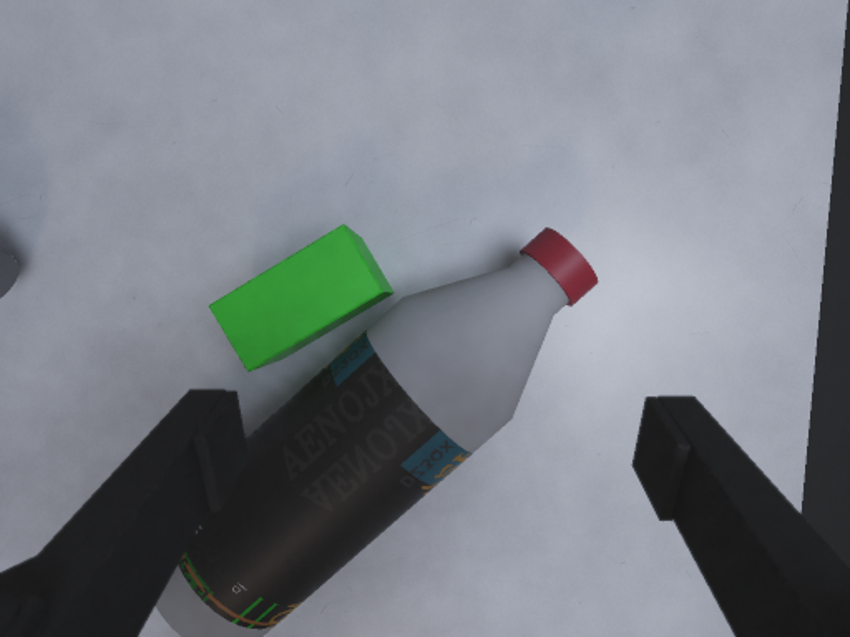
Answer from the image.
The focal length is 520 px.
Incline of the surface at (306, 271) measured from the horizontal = 0°
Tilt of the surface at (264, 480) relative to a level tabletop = 29°
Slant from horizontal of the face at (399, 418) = 1°
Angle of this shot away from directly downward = 3°
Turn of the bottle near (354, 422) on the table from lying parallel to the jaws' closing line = 42°
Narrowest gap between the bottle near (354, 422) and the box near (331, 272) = 0.6 cm
